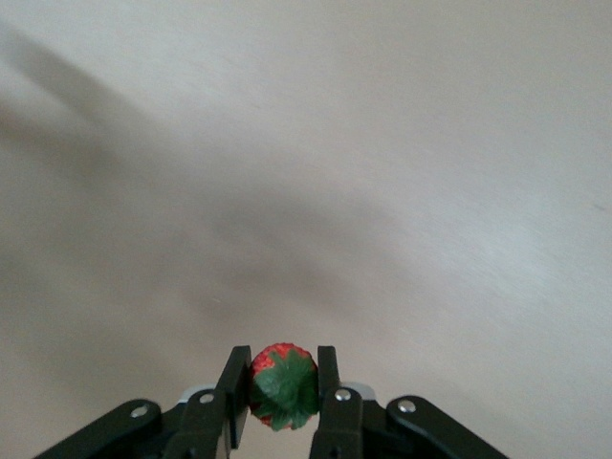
Distance of the surface at (27, 26) relative to the surface at (371, 86)?
A. 53.9 centimeters
B. 29.3 centimeters
B
Compute the depth difference, the surface at (27, 26) minus the surface at (371, 86).
A. 12.2 centimeters
B. 5.7 centimeters
C. 26.3 centimeters
D. 56.7 centimeters
B
What's the depth of the surface at (410, 343) in this frame?
A. 13.7 centimeters
B. 4.0 centimeters
C. 25.4 centimeters
D. 7.4 centimeters
C
Next, the distance between the surface at (38, 327) and the surface at (507, 61).
A. 41.1 centimeters
B. 114.3 centimeters
C. 68.6 centimeters
D. 190.5 centimeters
A
How far is the surface at (476, 210) from the surface at (570, 231)?
A. 5.7 centimeters
B. 1.2 centimeters
C. 2.7 centimeters
A
Tell me the distance from the viewpoint to the surface at (507, 61).
A. 11.0 centimeters
B. 23.3 centimeters
B
